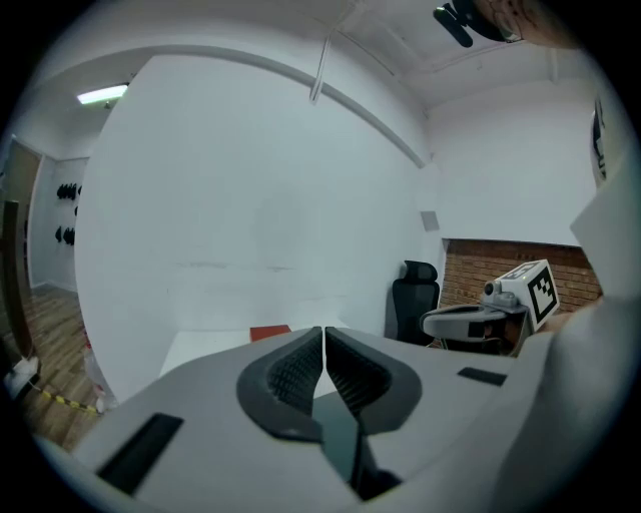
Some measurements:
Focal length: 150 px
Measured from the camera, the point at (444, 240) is 128 centimetres away.
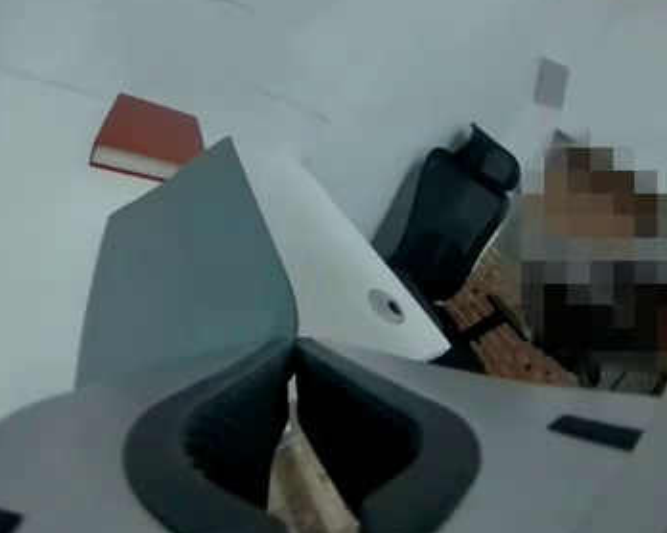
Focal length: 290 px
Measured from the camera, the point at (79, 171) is 26 centimetres away.
